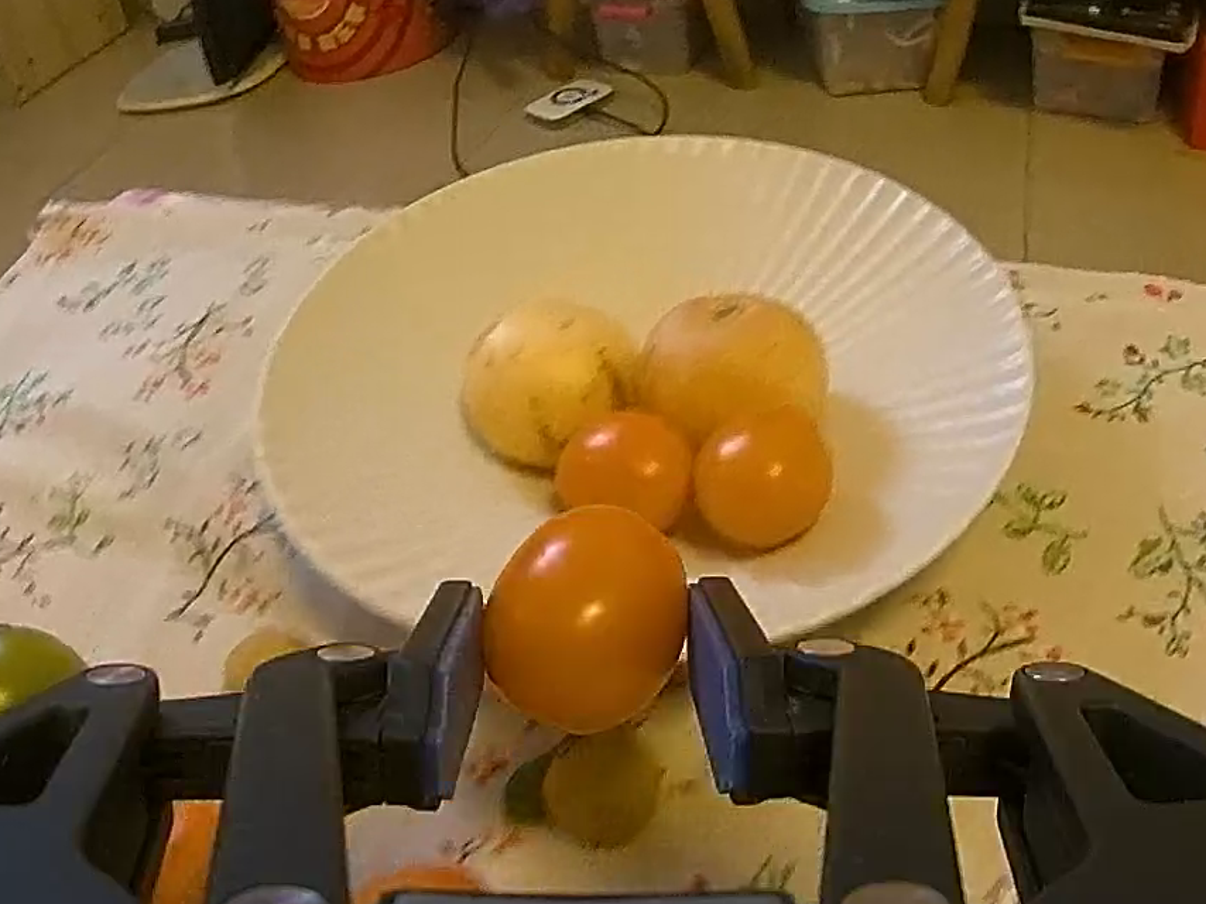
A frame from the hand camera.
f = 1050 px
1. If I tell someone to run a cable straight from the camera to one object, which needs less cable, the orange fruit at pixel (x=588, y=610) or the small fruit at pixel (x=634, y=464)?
the orange fruit
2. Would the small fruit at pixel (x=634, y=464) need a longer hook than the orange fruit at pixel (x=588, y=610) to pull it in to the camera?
yes
